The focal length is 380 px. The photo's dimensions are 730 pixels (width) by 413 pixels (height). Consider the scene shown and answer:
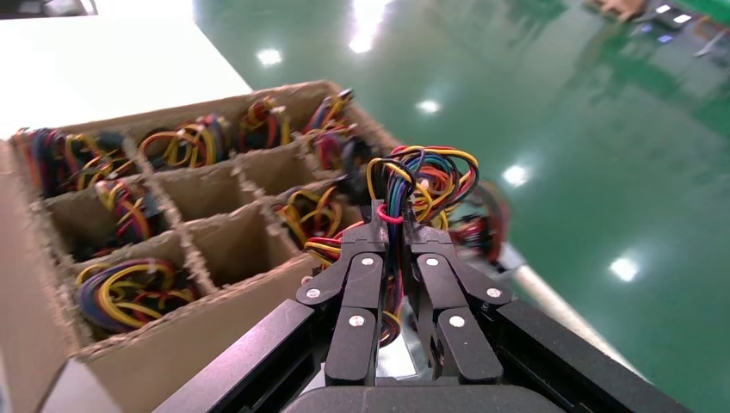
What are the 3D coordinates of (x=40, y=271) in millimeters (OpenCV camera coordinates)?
(-260, 48, 296)

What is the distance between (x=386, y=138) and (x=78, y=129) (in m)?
0.360

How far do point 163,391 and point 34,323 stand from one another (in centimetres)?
11.6

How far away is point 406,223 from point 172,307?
1.052 feet

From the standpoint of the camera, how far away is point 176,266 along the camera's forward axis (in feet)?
1.220

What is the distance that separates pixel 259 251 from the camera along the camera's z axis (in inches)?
17.83

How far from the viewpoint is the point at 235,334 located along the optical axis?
0.354 m

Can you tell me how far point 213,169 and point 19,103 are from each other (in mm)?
596

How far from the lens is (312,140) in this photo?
1.638 ft

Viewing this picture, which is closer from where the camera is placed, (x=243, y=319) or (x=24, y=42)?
(x=243, y=319)

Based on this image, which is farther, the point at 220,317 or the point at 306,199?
the point at 306,199

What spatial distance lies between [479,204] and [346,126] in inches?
9.02

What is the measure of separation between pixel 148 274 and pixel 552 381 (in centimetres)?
37.2

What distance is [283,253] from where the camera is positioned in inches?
15.95

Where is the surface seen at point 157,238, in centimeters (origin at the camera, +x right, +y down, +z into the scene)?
(-20.1, 2.7, 35.5)

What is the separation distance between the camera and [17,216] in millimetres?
327

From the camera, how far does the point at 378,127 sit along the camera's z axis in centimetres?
53.5

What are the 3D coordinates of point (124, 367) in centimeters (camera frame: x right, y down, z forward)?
(-18.9, 12.2, 28.8)

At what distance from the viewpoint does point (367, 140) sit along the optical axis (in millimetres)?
493

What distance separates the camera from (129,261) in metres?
0.338

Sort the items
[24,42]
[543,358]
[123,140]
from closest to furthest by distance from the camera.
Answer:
1. [543,358]
2. [123,140]
3. [24,42]

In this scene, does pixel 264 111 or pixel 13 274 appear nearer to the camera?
pixel 13 274

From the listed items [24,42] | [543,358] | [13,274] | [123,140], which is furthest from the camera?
[24,42]
